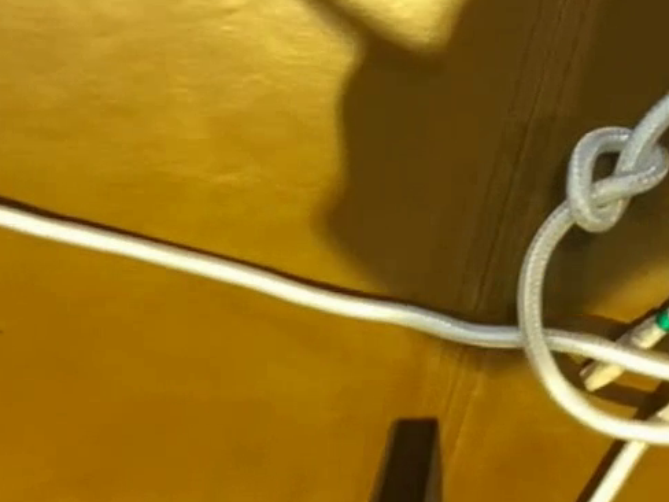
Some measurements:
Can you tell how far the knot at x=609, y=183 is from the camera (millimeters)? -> Around 254mm
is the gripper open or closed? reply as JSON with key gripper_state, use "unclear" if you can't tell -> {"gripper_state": "unclear"}
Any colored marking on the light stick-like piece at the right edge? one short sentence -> Yes, it has a green band on it.
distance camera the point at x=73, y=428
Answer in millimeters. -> Around 316mm
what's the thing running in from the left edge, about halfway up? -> a white rope or cord
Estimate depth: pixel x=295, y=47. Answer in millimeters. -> Around 265mm
